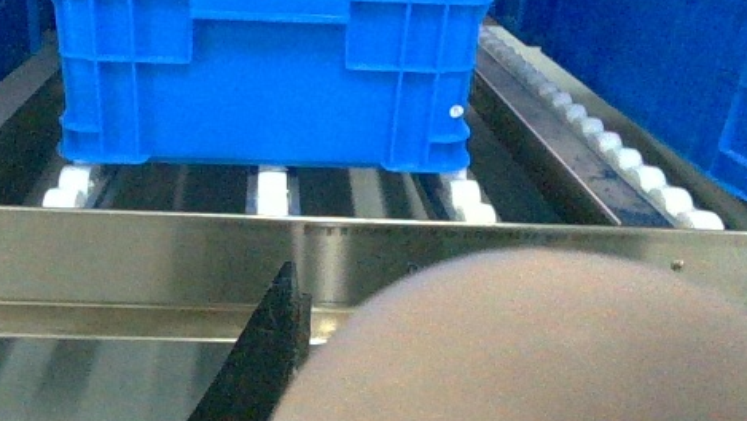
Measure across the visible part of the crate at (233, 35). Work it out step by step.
Actual span ≈ 28.4 cm
Endpoints: (59, 31), (474, 41)
Apparent span = √((474 − 59)² + (41 − 31)²) = 415 px
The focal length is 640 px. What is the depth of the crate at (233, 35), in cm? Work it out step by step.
Depth = focal length × actual span ÷ apparent span = 640 × 28.4 ÷ 415 = 43.8 cm
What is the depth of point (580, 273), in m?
0.072
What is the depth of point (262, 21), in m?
0.432
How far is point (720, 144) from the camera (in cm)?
49.8
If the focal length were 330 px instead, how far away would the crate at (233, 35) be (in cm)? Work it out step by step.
Depth = focal length × actual span ÷ apparent span = 330 × 28.4 ÷ 415 = 22.6 cm
